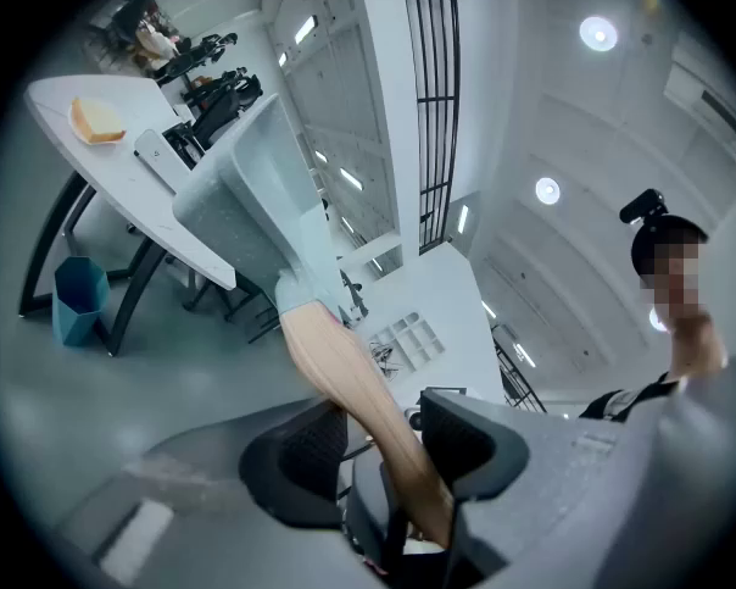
(1) Can you tell how far the surface at (386, 324) is from the camera (m)?
Solution: 3.54
(2) Can you tell how far the surface at (400, 356) is from the camera (m)?
Solution: 3.16
(3) Can you tell how far the surface at (399, 246) is from the camera (m)?
Solution: 3.79
(4) Can you tell how far the surface at (424, 314) is from the camera (m)?
Solution: 3.50
(5) Can you tell how far the surface at (362, 332) is from the camera (m)?
Solution: 3.54
